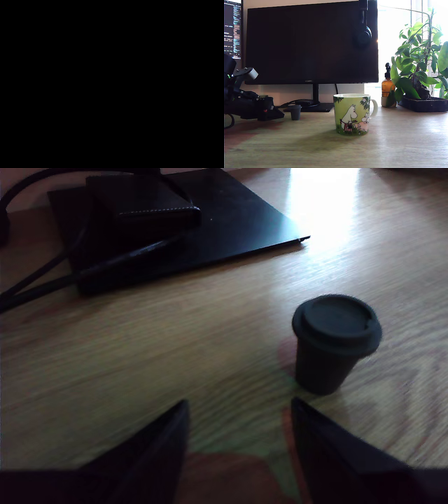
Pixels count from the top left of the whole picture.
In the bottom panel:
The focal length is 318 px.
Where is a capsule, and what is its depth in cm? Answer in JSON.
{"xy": [335, 343], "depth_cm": 12.3}
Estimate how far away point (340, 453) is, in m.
0.086
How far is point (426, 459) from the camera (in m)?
0.131
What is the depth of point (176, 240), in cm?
23.1
